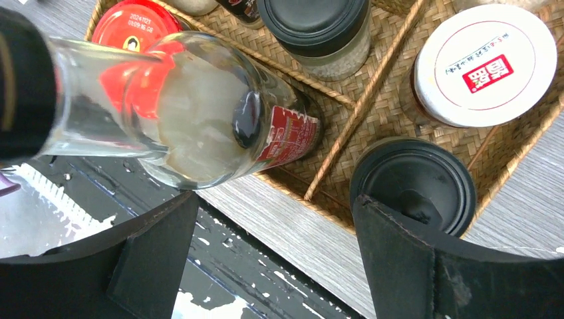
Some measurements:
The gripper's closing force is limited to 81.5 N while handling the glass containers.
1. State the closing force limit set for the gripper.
81.5 N
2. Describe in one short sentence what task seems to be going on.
The gripper seems to be sorting bottles and jars in a woven basket.
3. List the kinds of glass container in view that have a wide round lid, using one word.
Jars
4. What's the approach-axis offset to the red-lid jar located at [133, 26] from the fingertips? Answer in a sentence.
Only counting the approach direction, the red-lid jar located at [133, 26] is forward of the fingertip plane by 76 mm.
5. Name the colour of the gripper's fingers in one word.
Black
